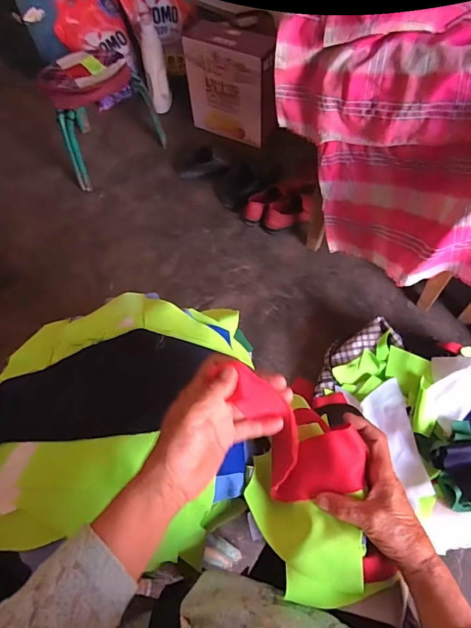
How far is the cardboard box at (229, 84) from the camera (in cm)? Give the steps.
Edges: (229, 23), (229, 140)
Actual size ≈ 38.4 cm
Size in the image = 140 - 23 = 117 px
Focal length ≈ 400 px
Distance from the camera = focal length * actual size / size in the image = 400 * 38.4 / 117 = 131.3 cm
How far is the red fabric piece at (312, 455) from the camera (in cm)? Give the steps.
Edges: (228, 402), (366, 483)
Actual size ≈ 16.2 cm
Size in the image = sqrt((366 - 228)^2 + (483 - 402)^2) = 160 px
Distance from the camera = focal length * actual size / size in the image = 400 * 16.2 / 160 = 40.5 cm
